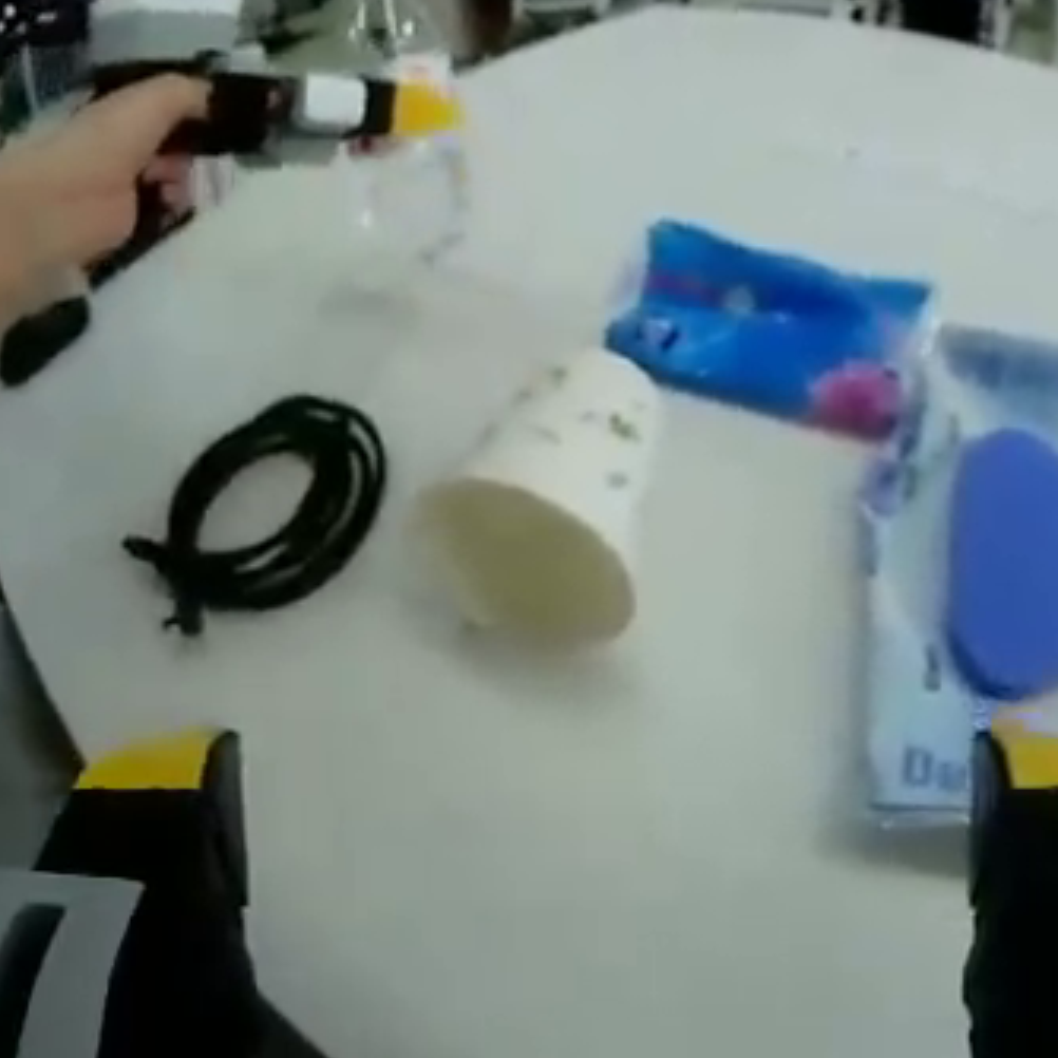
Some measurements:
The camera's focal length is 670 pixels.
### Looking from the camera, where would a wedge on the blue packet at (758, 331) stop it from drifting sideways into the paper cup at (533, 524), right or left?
Left

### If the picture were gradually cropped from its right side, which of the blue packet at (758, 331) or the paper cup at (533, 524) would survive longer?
The paper cup

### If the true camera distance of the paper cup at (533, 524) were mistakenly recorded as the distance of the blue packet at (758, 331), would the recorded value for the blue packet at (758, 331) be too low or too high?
Too low

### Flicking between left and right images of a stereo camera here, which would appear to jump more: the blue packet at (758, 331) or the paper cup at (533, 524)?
The paper cup

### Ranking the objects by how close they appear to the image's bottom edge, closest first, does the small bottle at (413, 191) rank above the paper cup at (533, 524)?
No

